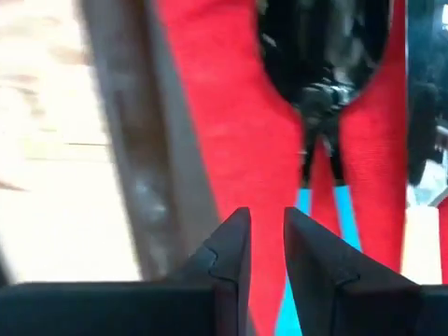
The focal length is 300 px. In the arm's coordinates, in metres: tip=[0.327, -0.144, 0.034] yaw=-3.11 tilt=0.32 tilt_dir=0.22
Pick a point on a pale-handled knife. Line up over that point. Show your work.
Pale-handled knife: at (427, 141)
Spot straight below the gripper: (284, 191)
Error right in the picture ~ 0.049 m
Error up in the picture ~ 0.029 m
Picture right, in the arm's axes = (cos(yaw), sin(yaw)) = (cos(-3.11), sin(-3.11)) = (-1.000, -0.032)
Picture up, in the arm's axes = (-sin(yaw), cos(yaw)) = (0.032, -1.000)
Move = error right * picture right + error up * picture up = 0.049 * (-1.000, -0.032) + 0.029 * (0.032, -1.000) = (-0.048, -0.031) m
Goal = tip + move = (0.327, -0.144) + (-0.048, -0.031) = (0.279, -0.175) m
Distance to move = sqrt((-0.048)**2 + (-0.031)**2) = 0.057 m
Lined up before moving (within 0.02 m)? 0.057 >= 0.02, so no
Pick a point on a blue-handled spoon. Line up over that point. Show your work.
Blue-handled spoon: at (320, 56)
Spot straight below the gripper: (284, 191)
Error right in the picture ~ 0.011 m
Error up in the picture ~ 0.056 m
Picture right, in the arm's axes = (cos(yaw), sin(yaw)) = (cos(-3.11), sin(-3.11)) = (-1.000, -0.032)
Picture up, in the arm's axes = (-sin(yaw), cos(yaw)) = (0.032, -1.000)
Move = error right * picture right + error up * picture up = 0.011 * (-1.000, -0.032) + 0.056 * (0.032, -1.000) = (-0.009, -0.056) m
Goal = tip + move = (0.327, -0.144) + (-0.009, -0.056) = (0.318, -0.200) m
Distance to move = sqrt((-0.009)**2 + (-0.056)**2) = 0.057 m
Lined up before moving (within 0.02 m)? 0.057 >= 0.02, so no
